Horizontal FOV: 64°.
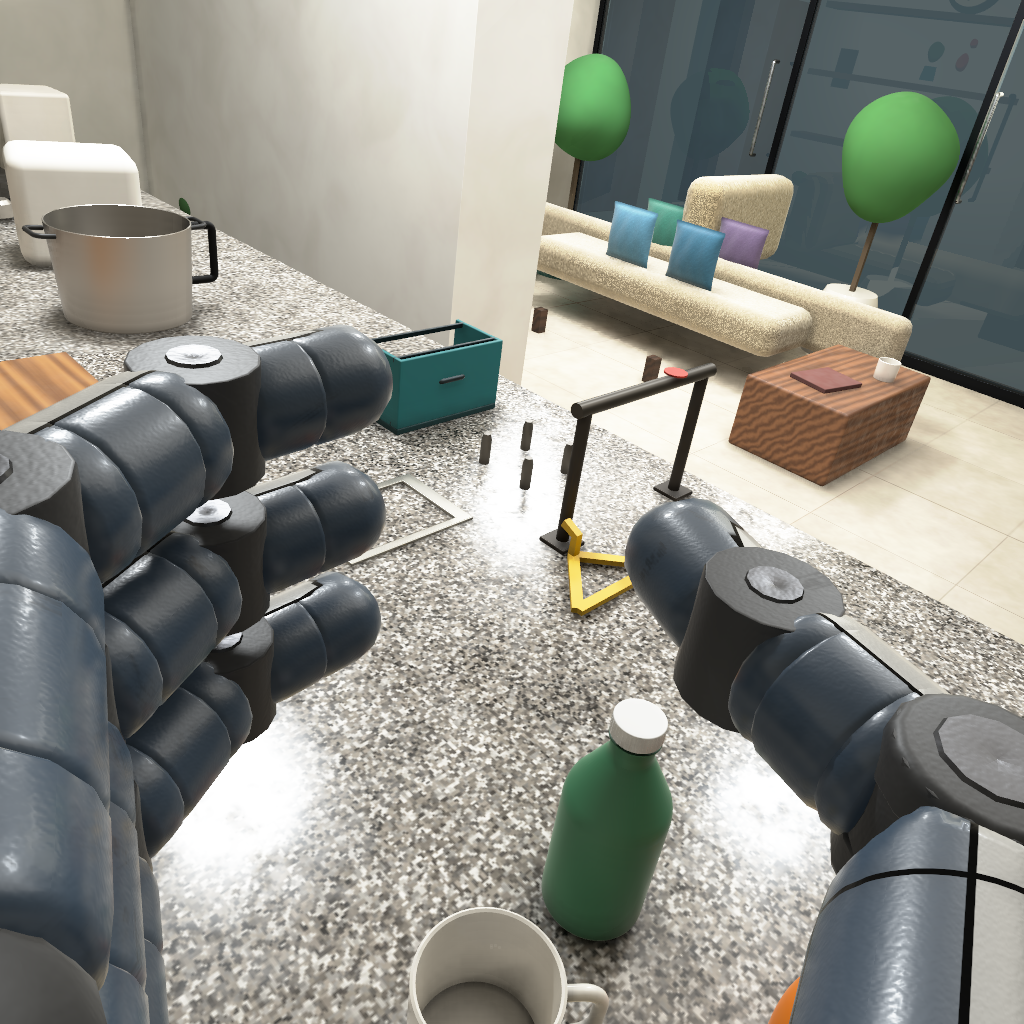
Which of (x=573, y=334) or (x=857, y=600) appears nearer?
(x=857, y=600)

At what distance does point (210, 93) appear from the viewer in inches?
144.92

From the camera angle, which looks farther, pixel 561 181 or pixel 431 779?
pixel 561 181

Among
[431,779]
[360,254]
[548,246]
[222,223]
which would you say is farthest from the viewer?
[548,246]

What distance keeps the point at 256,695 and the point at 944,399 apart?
17.434ft

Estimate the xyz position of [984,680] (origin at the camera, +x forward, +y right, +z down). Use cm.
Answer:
(105.2, 61.3, 21.9)

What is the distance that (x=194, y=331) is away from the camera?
5.718 ft

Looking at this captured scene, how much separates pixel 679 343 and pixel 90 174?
371.5 cm

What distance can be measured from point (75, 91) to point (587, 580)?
13.908 feet

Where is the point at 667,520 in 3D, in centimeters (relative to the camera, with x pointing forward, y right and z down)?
(12.7, 2.4, 0.1)

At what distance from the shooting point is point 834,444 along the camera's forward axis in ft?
11.305

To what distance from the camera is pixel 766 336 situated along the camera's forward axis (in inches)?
163.80

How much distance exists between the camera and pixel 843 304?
4248 mm

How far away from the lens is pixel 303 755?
81.5 centimetres

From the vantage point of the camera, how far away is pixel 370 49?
2.828 m

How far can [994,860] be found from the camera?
0.247ft

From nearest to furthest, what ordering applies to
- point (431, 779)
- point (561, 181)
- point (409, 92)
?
point (431, 779), point (409, 92), point (561, 181)

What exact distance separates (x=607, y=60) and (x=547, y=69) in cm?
294.6

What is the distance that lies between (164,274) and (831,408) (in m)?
2.704

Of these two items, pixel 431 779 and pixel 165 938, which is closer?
pixel 165 938

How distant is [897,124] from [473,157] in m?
2.929

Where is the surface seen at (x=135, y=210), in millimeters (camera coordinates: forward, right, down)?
(1797, -834, -668)

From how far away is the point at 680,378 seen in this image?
3.990ft
